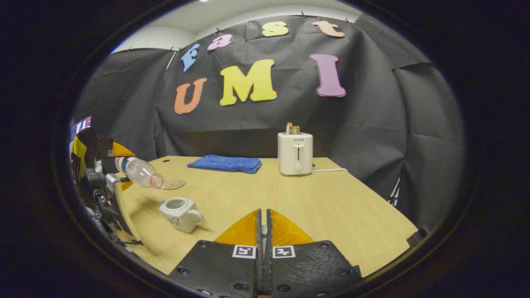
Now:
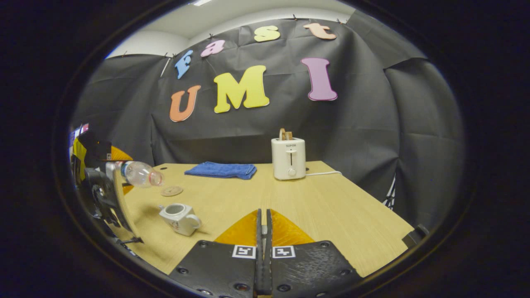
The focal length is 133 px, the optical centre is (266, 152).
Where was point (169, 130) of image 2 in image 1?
[173, 123]
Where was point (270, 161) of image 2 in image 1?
[275, 156]
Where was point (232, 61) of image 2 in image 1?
[239, 54]
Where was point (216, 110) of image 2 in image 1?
[222, 102]
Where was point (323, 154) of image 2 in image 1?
[329, 150]
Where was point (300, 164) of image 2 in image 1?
[307, 159]
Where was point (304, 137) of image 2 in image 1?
[311, 132]
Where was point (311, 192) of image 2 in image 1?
[318, 189]
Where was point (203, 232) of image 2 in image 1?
[205, 228]
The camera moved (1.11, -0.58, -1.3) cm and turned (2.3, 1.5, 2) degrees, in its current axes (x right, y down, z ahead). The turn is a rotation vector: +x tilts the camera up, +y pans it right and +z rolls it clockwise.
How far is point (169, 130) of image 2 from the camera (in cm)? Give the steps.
Match in image 1: (173, 123)
Lens distortion: too large to triangulate
Depth by eye ≈ 82.9 cm
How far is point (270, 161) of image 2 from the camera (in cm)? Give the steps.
Match in image 1: (275, 156)
Lens distortion: small
Without the rotation = (275, 156) rotated by (-2.3, -1.5, -2) degrees = (272, 161)
Disparity in x = 272 − 270 = 2 px, too small to triangulate
Depth by eye ≈ 75.0 cm
